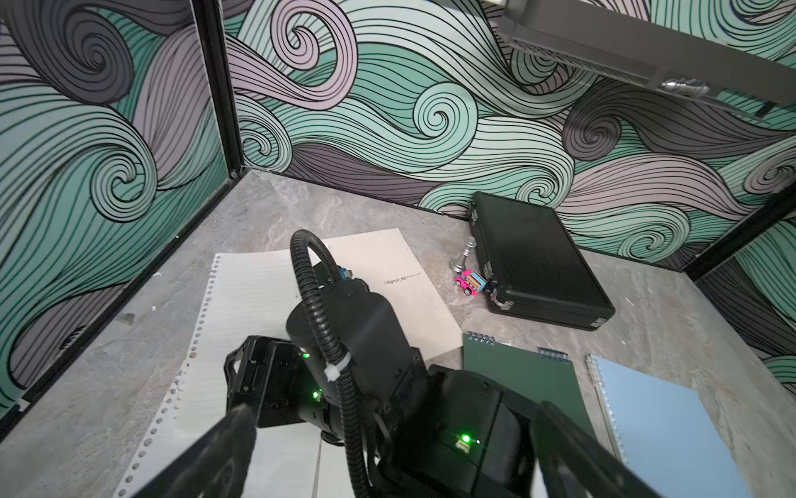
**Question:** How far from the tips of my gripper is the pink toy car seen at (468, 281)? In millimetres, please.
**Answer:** I'd put it at 431 mm.

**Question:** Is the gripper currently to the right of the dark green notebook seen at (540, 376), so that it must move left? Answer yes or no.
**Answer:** No

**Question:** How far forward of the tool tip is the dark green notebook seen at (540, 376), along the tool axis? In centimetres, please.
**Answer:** The dark green notebook seen at (540, 376) is 24 cm ahead.

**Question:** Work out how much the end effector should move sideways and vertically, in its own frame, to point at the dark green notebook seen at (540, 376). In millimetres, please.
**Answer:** The alignment correction needed for the dark green notebook seen at (540, 376) in the gripper's frame is 225 mm to the right and 258 mm down.

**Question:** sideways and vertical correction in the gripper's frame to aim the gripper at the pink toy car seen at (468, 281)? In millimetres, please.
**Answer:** In the end effector's frame, pointing the fingers straight at the pink toy car seen at (468, 281) calls for a shift of 137 mm to the right and 180 mm down.

